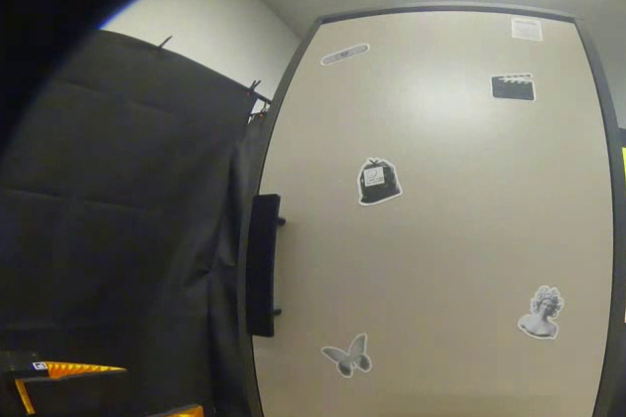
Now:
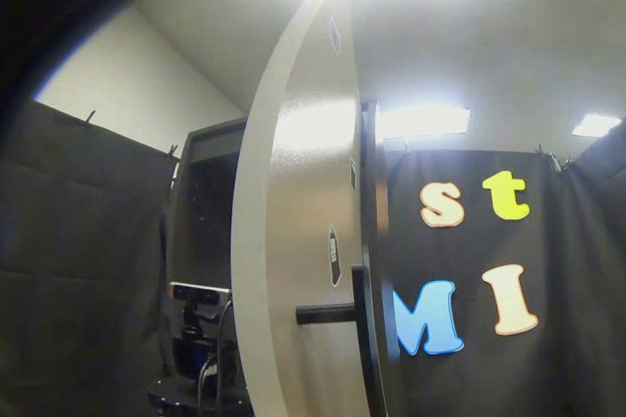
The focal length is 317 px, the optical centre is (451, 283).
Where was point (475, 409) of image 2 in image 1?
hidden
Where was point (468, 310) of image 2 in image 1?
hidden
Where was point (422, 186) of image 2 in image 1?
hidden
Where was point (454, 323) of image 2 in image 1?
hidden
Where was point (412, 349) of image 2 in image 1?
hidden
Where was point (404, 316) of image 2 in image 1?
hidden
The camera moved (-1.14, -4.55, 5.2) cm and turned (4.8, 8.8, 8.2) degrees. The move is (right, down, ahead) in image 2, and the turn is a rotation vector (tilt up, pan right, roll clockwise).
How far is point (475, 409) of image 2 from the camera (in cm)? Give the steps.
Match in image 1: hidden, so can't triangulate
Estimated depth ~ 100.3 cm
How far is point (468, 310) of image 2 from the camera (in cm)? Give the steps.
Match in image 1: hidden, so can't triangulate
Estimated depth ~ 116.2 cm
